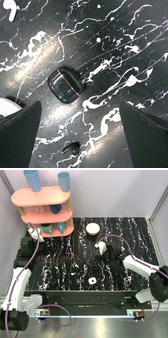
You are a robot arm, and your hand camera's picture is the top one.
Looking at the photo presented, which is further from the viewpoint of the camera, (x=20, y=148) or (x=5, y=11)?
(x=5, y=11)

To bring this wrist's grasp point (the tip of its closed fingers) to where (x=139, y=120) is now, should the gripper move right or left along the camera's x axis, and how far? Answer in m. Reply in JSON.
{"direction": "right", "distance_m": 0.045}

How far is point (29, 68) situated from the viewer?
220 millimetres

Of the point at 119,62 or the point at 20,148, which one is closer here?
the point at 20,148

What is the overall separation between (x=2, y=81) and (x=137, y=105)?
0.224 metres

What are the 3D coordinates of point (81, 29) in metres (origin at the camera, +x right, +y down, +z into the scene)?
(-0.004, -0.082, 0.209)

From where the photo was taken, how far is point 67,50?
21.3 centimetres

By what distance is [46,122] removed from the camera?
22.8 centimetres

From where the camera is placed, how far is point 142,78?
0.211m

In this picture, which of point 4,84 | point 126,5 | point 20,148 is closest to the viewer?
point 20,148

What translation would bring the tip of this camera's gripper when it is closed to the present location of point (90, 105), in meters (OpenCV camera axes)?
(0.016, 0.014, 0.071)

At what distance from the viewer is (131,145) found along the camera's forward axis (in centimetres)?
11.5

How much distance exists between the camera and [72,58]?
0.703ft

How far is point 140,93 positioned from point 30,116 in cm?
16.5

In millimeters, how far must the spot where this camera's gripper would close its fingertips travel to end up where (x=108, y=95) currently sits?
81

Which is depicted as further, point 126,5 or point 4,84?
point 4,84

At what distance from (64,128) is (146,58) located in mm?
170

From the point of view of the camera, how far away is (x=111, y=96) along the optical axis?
0.711ft

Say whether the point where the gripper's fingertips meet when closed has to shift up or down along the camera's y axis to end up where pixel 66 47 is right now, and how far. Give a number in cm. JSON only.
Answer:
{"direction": "up", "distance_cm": 7.8}

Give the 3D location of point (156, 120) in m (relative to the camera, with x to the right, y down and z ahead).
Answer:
(0.047, 0.024, 0.089)

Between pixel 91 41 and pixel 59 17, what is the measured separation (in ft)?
0.203

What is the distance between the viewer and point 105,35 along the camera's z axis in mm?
207

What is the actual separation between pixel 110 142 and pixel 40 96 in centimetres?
13.9

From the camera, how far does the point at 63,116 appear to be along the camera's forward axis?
0.739ft

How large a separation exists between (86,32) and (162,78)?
135mm

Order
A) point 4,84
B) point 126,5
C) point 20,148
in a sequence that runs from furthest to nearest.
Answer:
point 4,84 → point 126,5 → point 20,148

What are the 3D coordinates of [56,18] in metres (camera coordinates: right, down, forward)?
(-0.042, -0.101, 0.209)
